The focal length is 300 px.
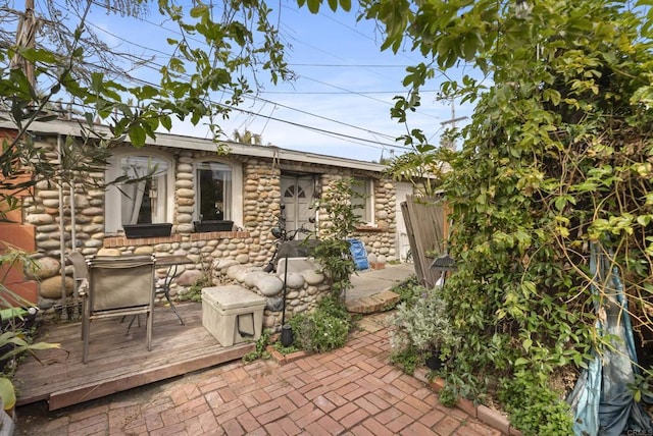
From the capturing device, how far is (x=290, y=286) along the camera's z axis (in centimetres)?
355

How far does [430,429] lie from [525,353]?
883 millimetres

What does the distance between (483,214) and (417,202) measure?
512 millimetres

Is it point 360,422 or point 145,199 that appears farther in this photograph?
point 145,199

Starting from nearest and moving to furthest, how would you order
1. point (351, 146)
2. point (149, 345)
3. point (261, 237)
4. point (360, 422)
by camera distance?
point (360, 422), point (149, 345), point (261, 237), point (351, 146)

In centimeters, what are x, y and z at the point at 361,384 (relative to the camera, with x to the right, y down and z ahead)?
(32, 150, 273)

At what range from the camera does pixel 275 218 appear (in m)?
6.12

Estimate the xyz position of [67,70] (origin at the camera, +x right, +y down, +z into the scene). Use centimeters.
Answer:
(-67, -38, 79)

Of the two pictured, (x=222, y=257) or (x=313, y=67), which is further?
(x=313, y=67)

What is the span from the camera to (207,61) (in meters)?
1.27

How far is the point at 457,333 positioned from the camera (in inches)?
100

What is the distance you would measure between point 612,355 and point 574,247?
723mm

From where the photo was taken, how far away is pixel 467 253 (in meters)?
2.30

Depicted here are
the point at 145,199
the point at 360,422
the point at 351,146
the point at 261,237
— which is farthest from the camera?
the point at 351,146

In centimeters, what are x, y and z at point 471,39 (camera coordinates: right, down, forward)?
(38, -46, 79)

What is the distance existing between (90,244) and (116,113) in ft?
13.9

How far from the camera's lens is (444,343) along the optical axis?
259cm

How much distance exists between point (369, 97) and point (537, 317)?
29.9 feet

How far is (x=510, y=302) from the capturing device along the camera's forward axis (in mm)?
2018

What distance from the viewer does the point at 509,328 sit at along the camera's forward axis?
2328 mm

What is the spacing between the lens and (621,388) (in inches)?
77.3

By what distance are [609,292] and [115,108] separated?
9.22 ft

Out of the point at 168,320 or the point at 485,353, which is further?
the point at 168,320
